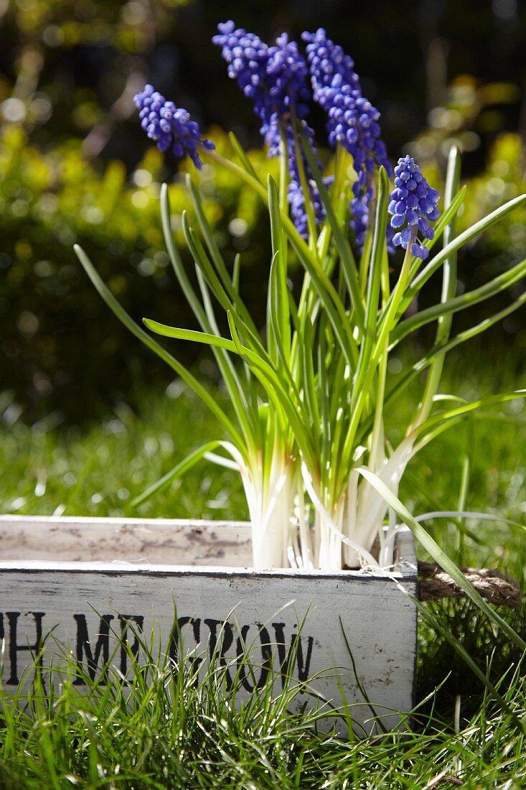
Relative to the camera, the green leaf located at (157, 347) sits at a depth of 47.9 centimeters.
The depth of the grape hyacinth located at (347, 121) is 44.5 centimeters.
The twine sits 45.6 centimeters from the camera.
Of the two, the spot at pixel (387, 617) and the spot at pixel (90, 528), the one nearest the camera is the spot at pixel (387, 617).
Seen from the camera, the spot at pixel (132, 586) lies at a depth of 43.2 centimeters.
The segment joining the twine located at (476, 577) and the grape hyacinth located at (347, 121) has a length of 18.7 centimeters.
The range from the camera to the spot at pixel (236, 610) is 43.3 centimeters.
